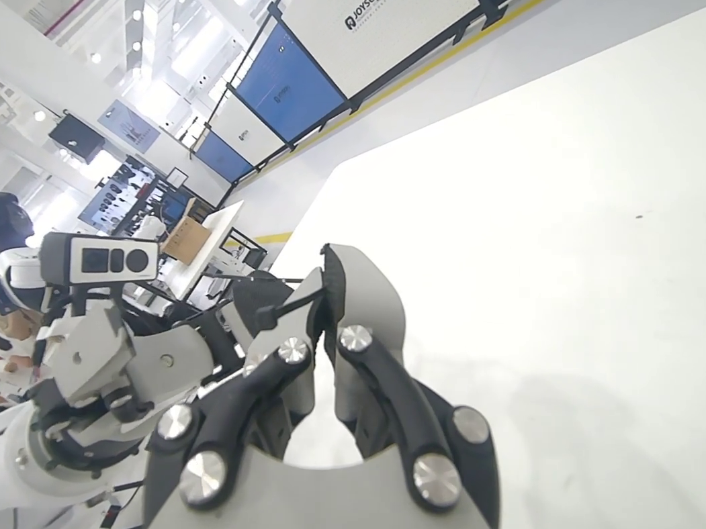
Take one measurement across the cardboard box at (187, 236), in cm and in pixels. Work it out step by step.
Physical size ≈ 22.5 cm
Edge pixels: (174, 257), (197, 222)
Apparent size = √((197 - 174)² + (257 - 222)²) = 42 px
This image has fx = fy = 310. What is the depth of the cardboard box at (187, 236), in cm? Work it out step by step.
Depth = focal length · physical size / apparent size = 310 · 22.5 / 42 = 166.1 cm
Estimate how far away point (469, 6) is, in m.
1.921
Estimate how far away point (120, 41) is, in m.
4.420
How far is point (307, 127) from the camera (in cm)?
341.6
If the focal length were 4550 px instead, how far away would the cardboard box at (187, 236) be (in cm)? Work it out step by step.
Depth = focal length · physical size / apparent size = 4550 · 22.5 / 42 = 2437.5 cm
